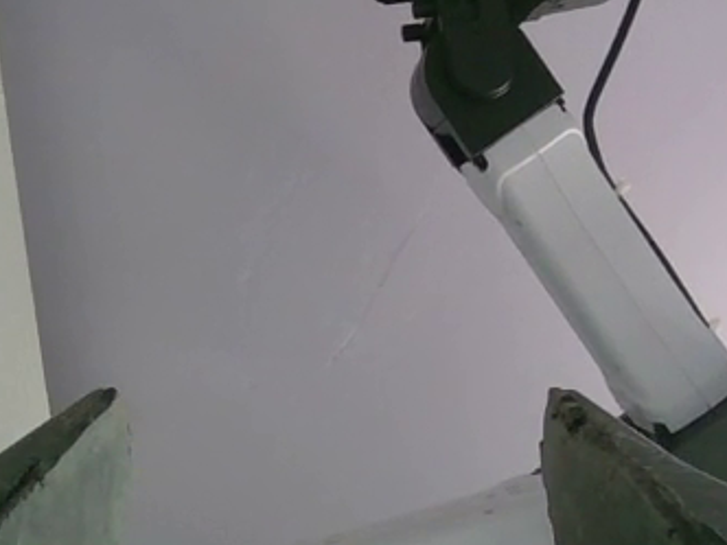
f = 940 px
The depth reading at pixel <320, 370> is 80.9 centimetres.
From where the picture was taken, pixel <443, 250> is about 80.3 centimetres away.
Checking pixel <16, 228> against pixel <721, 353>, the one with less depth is pixel <721, 353>.
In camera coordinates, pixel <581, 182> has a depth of 48.4 centimetres.
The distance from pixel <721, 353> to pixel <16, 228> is 50.1 centimetres.
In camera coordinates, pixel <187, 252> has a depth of 78.8 centimetres.
